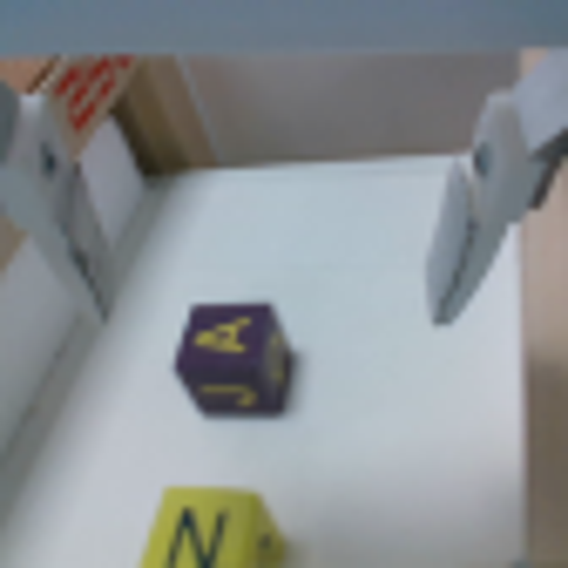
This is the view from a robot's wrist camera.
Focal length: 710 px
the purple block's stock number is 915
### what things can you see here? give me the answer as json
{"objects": ["purple lettered block", "yellow lettered block", "white surface", "gripper fingers", "brown box with red markings"]}

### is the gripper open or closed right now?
the gripper is open.

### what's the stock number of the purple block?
it's 915

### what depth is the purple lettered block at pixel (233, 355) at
approximately 271 mm

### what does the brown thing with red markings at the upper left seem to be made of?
looks like cardboard

